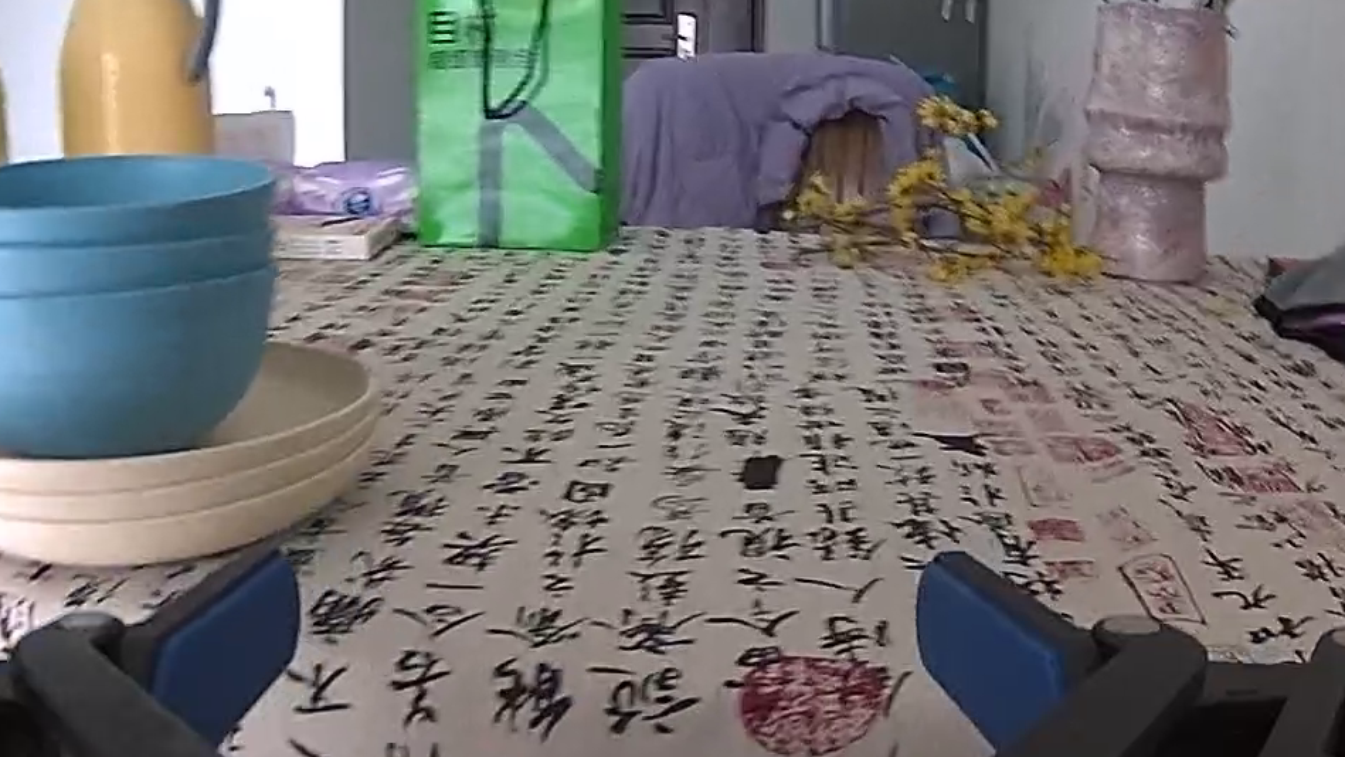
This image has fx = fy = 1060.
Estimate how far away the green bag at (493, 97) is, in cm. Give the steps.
True size ≈ 18.8 cm
Opposite edges: (418, 97), (620, 97)
Apparent size = 620 - 418 = 202 px
Depth = focal length · true size / apparent size = 1060 · 18.8 / 202 = 98.7 cm
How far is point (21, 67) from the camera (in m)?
3.339
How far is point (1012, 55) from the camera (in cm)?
299.4
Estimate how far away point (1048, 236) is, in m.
0.826
